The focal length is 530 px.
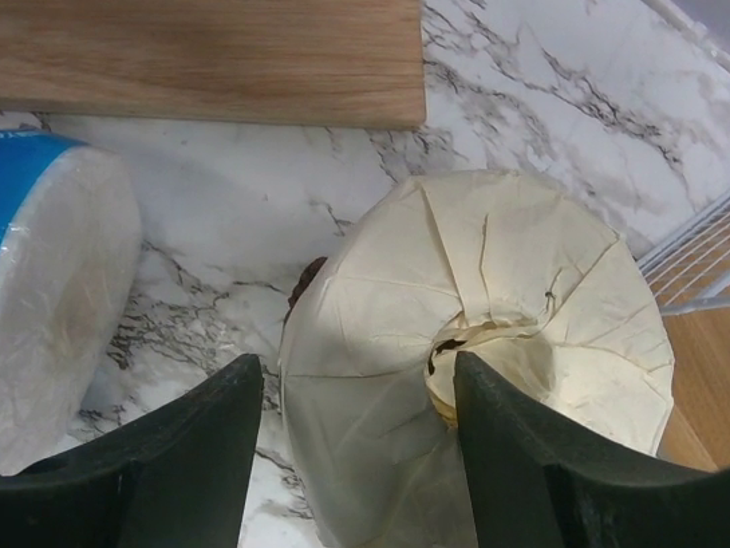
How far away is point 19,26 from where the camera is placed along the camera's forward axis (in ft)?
0.73

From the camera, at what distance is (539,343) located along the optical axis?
14.2 cm

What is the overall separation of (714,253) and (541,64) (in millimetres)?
140

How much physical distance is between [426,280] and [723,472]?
0.337ft

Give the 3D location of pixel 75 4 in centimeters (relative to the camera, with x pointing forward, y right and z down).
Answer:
(23.0, -12.4, -11.5)

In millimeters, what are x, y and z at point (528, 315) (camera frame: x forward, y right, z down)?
(142, 45, 11)

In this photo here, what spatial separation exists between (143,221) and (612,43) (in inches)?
10.78

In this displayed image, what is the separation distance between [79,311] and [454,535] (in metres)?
0.14

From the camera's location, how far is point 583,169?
286 mm

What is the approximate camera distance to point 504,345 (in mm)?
142

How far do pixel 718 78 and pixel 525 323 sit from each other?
278 mm

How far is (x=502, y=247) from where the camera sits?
0.466 ft

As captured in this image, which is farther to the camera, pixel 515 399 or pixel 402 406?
pixel 402 406

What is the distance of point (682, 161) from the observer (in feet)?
0.99

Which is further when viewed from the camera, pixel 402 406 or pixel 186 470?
pixel 402 406

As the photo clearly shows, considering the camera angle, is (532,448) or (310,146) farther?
(310,146)

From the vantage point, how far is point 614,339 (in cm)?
14.4

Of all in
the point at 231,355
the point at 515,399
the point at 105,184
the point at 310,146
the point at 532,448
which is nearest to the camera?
the point at 532,448

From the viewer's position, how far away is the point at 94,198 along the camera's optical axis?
0.525 feet

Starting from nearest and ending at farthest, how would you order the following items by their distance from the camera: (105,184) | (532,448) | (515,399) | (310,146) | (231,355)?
(532,448) < (515,399) < (105,184) < (231,355) < (310,146)

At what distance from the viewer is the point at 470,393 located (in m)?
0.12

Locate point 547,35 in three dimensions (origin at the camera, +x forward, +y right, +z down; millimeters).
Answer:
(295, 102, -133)

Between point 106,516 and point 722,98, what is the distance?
378 mm
